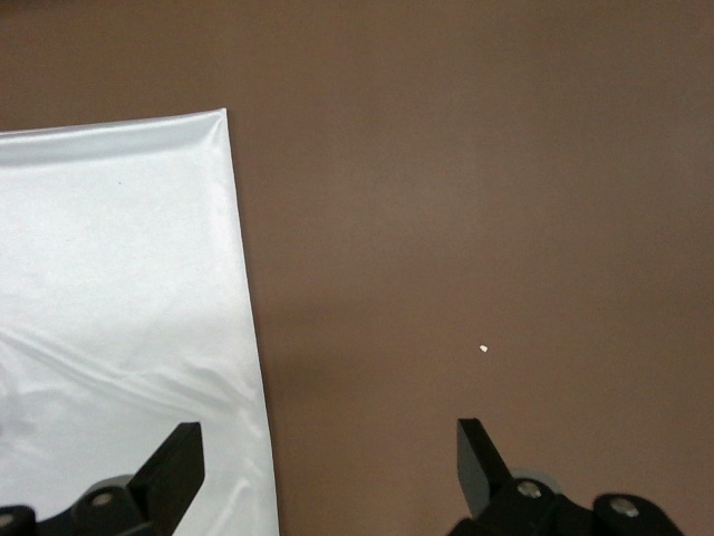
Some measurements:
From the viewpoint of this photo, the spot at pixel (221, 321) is 56.8 cm away.
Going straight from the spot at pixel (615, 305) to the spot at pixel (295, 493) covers 50.6 cm.
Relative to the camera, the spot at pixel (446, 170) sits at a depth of 57.0 cm.
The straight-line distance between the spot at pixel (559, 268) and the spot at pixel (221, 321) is 45.7 cm.
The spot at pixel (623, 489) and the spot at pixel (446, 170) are 50.7 cm apart.
